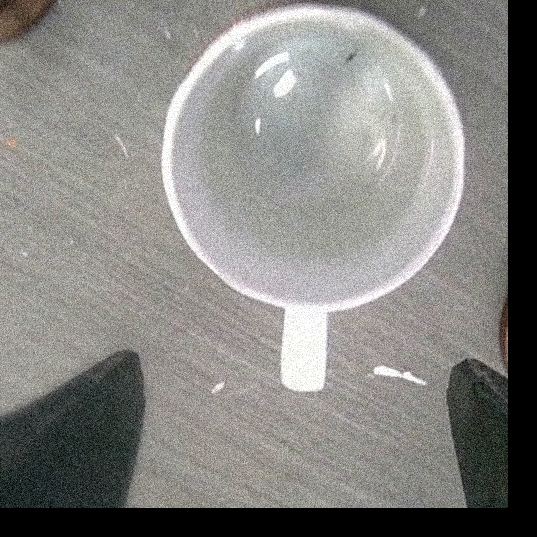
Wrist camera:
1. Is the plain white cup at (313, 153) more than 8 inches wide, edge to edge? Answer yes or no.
no
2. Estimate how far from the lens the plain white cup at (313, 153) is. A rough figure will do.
11 inches
